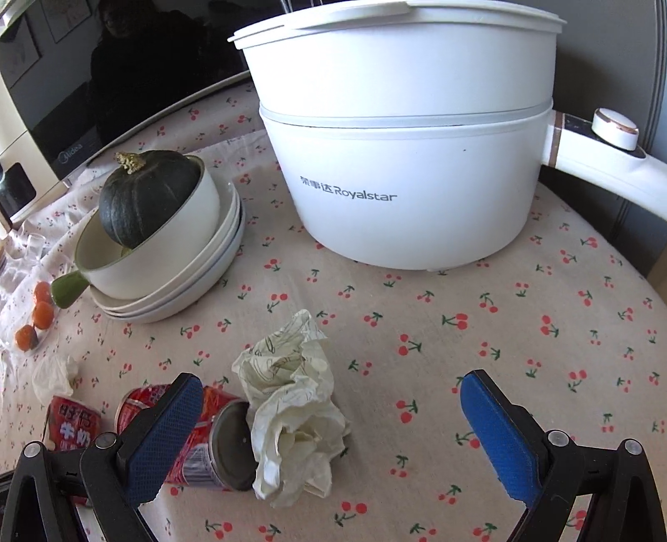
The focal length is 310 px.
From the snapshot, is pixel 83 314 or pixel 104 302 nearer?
pixel 104 302

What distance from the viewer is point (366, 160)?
0.498 feet

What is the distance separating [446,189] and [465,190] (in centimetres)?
1.2

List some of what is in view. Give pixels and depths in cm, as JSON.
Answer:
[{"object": "crumpled cream paper", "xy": [292, 413], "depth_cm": 12.0}, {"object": "white Royalstar electric pot", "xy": [409, 167], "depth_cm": 14.8}, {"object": "microwave", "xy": [104, 84], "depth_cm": 21.5}, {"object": "dark green squash", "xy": [146, 196], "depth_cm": 20.0}]

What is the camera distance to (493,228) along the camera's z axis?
0.607ft

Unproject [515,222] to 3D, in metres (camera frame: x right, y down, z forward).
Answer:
(0.129, -0.043, 0.194)

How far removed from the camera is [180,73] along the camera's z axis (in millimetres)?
251

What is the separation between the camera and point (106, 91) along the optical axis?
22.3 cm

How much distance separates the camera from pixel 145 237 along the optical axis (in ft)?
0.68

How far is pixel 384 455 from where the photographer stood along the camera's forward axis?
14.5 cm

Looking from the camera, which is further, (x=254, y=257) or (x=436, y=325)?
(x=254, y=257)

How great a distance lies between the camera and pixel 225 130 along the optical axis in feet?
1.11

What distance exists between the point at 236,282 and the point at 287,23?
0.20m

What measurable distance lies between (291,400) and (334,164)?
122 mm

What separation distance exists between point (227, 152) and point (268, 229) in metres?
0.15

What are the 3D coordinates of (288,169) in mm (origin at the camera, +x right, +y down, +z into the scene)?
(-32, -77, 204)

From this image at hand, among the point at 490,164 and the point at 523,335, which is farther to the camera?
the point at 523,335

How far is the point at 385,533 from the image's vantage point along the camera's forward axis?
116 millimetres
